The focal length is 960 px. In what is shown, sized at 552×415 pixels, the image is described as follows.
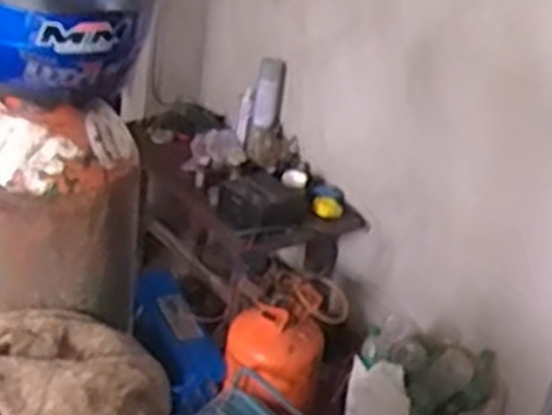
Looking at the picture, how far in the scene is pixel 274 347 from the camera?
2.26m

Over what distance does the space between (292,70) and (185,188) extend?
49.6 cm

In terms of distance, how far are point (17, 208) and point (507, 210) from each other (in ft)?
4.91

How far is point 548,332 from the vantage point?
2.25 meters

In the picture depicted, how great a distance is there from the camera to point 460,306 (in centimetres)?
240.4

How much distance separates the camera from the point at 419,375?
84.86 inches

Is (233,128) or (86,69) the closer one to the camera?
(86,69)

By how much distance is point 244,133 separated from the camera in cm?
289.6

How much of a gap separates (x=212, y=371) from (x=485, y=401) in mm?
649

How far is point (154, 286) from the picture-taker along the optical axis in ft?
8.40

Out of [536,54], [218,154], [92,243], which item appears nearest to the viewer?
[92,243]

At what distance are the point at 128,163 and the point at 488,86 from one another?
135.0cm

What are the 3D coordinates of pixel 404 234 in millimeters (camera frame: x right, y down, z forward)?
(338, 71, 2530)

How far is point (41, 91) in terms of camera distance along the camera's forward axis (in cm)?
100.2

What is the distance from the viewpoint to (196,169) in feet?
8.73

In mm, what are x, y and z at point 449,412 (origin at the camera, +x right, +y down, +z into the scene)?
(385, 454, 2157)

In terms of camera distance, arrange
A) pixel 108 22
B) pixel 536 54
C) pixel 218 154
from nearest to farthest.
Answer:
pixel 108 22, pixel 536 54, pixel 218 154

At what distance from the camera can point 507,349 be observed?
2.33 m

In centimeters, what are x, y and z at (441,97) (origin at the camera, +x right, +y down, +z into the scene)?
(40.5, -26.9, 233.9)

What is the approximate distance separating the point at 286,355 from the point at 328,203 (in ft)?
1.62

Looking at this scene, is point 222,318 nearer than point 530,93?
No

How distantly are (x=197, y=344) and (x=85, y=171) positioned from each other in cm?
144.1

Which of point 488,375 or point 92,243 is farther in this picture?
point 488,375
